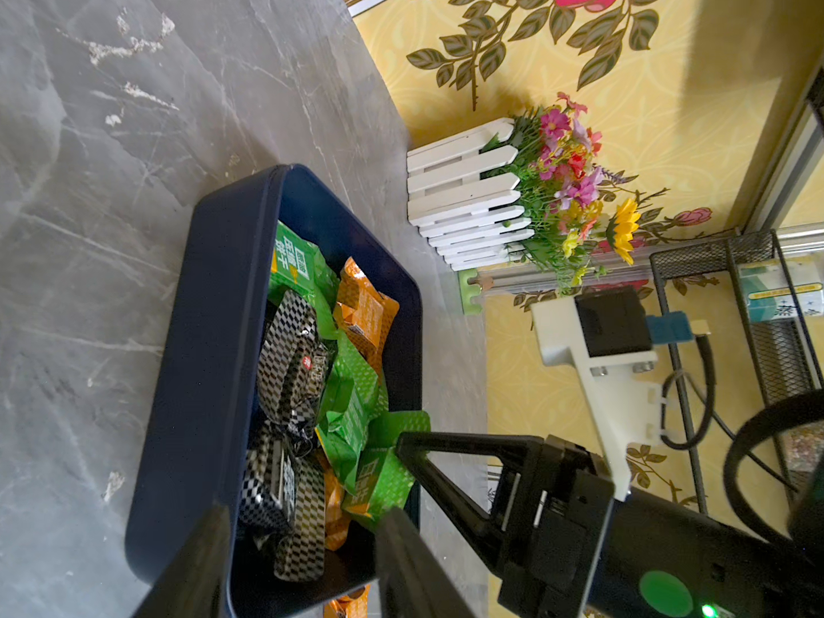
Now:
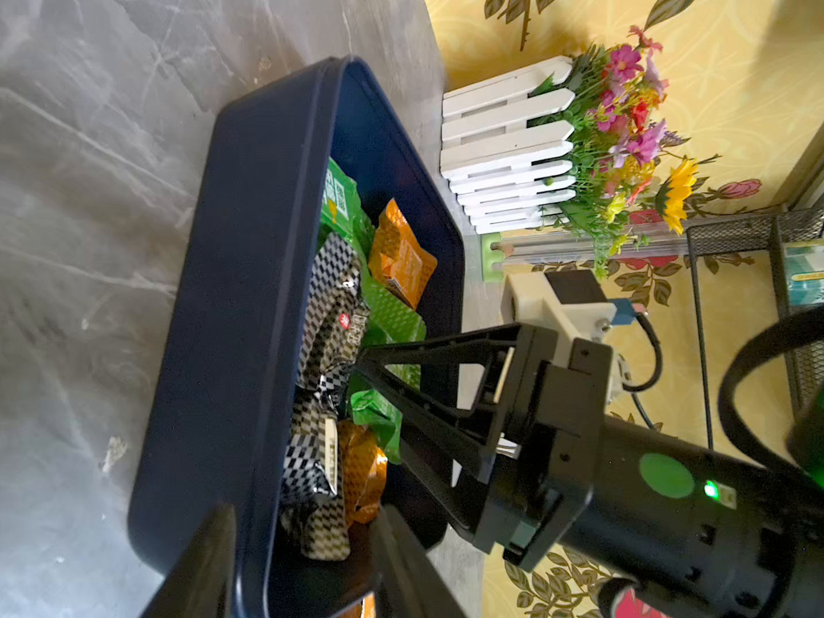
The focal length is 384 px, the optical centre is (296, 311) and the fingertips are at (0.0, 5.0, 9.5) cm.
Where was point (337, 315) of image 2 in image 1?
[300, 358]
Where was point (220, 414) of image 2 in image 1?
[195, 448]
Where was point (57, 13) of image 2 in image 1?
[69, 155]
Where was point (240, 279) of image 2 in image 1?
[210, 340]
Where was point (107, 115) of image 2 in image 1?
[107, 222]
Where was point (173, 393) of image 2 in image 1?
[161, 433]
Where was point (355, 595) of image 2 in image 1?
[325, 602]
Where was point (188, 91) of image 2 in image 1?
[170, 193]
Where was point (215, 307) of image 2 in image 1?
[191, 364]
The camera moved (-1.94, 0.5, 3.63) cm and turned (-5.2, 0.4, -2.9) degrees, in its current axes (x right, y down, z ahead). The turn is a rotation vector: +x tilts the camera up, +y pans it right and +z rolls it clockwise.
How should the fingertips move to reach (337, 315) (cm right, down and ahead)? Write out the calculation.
Same point in image 1: (300, 358)
Lens distortion: small
With the camera's turn undone = (300, 358) rotated by (5.2, -0.4, 2.9) degrees = (296, 323)
Shift in x = 296 − 337 = -41 px
Pixels from centre = 296 − 296 = 0 px
Depth = (focal length × move right − pixels from centre × move ahead) / shift = (384 × (-1.94) − 0 × 3.63) / (-41) = (-744.96 − 0) / (-41) = -744.96 / (-41) = 18.2 cm
Right of the camera = (x − centre x) × depth / focal length = (337 − 296) × 18.2 / 384 = 1.9 cm
Down from the camera = (y − centre y) × depth / focal length = (315 − 311) × 18.2 / 384 = 0.2 cm
Offset = (right, down, depth) − fingertips = (1.9, 0.2, 18.2) − (0.0, 5.0, 9.5) = (1.9, -4.8, 8.7) cm
Would closing now pinch that exact spot? no
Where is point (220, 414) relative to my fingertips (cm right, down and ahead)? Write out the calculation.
Same point in image 1: (195, 448)
Lens distortion: small
With the camera's turn undone = (195, 448) rotated by (5.2, -0.4, 2.9) degrees = (189, 405)
Shift in x = 189 − 220 = -31 px
Pixels from centre = 189 − 296 = -107 px
Depth = (focal length × move right − pixels from centre × move ahead) / shift = (384 × (-1.94) − (-107) × 3.63) / (-31) = (-744.96 − (-388.41)) / (-31) = -356.55 / (-31) = 11.5 cm
Right of the camera ≈ -2.3 cm
Down from the camera ≈ 2.9 cm
Offset = (right, down, depth) − fingertips = (-2.3, 2.9, 11.5) − (0.0, 5.0, 9.5) = (-2.3, -2.1, 2.0) cm
Would closing now pinch that exact spot? no
